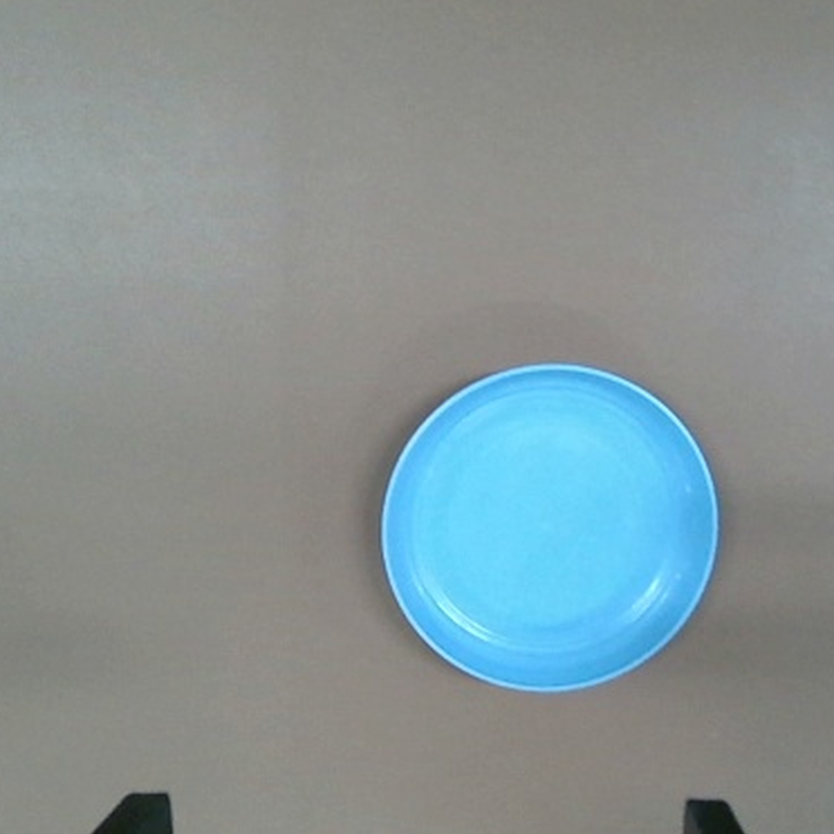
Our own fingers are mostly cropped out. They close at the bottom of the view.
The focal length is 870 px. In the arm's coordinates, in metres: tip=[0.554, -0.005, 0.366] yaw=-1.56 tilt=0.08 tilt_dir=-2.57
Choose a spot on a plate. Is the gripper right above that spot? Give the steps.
Plate: at (550, 503)
Going straight down, the gripper lands at: (443, 489)
Gap right in the image ≈ 0.065 m
Gap up in the image ≈ -0.010 m
Image right, in the arm's axes = (cos(yaw), sin(yaw)) = (cos(-1.56), sin(-1.56)) = (0.011, -1.000)
Image up, in the arm's axes = (-sin(yaw), cos(yaw)) = (1.000, 0.011)
Move = gap right × image right + gap up × image up = 0.065 × (0.011, -1.000) + (-0.010) × (1.000, 0.011) = (-0.009, -0.065) m
Target = tip + move = (0.554, -0.005) + (-0.009, -0.065) = (0.545, -0.070) m
Distance to move = √((-0.009)² + (-0.065)²) = 0.066 m
Lined up (within 0.02 m)? 0.066 ≥ 0.02, so no
